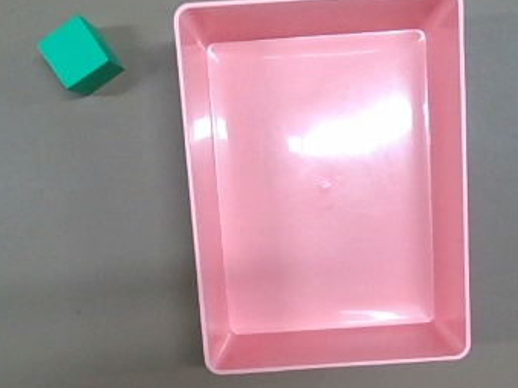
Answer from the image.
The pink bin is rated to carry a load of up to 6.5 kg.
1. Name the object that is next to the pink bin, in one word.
Cube
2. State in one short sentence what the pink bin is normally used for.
It is normally used for holding and storing things.
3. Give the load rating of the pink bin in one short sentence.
The pink bin is rated for up to 6.5 kg.
4. open gripper how much for the green cube near (x=78, y=55)?
5.5 cm
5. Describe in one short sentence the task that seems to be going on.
The green cube seems to be about to be picked up and put in the pink bin.
